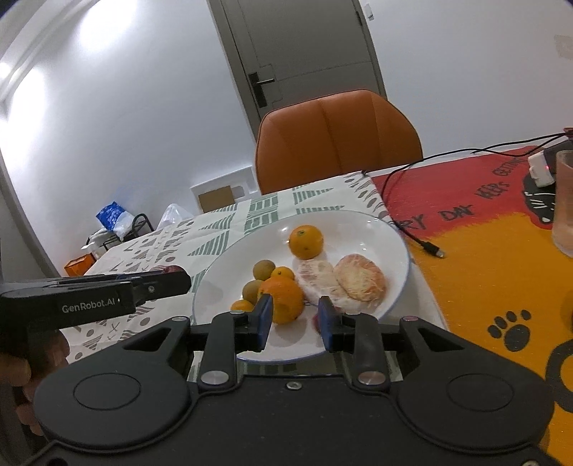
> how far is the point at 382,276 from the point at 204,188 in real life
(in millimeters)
Approximately 1719 mm
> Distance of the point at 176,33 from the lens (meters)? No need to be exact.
Approximately 1.24 m
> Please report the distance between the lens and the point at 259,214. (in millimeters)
Approximately 458 mm
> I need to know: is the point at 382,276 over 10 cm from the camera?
Yes
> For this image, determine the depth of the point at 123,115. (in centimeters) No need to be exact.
Approximately 149 cm
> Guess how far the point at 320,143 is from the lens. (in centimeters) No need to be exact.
Approximately 75 cm
